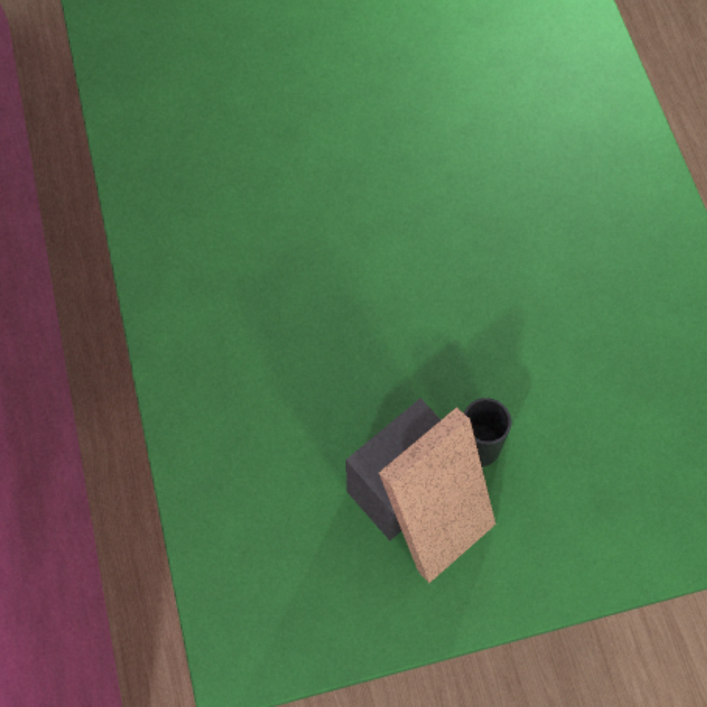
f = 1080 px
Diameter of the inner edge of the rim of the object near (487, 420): 1.8in
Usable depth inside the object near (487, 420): 3.3in
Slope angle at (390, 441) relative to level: 0°
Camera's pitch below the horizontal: 68°
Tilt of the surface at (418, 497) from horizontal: 71°
